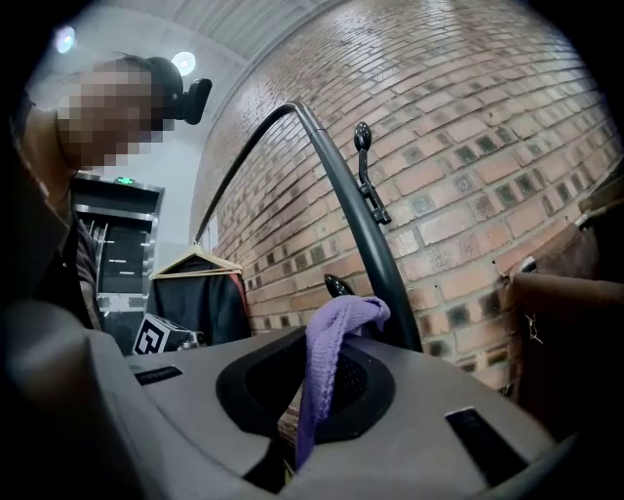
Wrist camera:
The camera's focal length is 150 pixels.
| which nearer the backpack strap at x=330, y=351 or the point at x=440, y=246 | backpack strap at x=330, y=351 |
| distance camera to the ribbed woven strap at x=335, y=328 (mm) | 88 |
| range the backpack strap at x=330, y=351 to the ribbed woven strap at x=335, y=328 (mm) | 14 |
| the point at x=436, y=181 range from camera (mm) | 252 |
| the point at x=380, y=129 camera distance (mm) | 329 |
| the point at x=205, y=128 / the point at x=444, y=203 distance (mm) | 5112 |
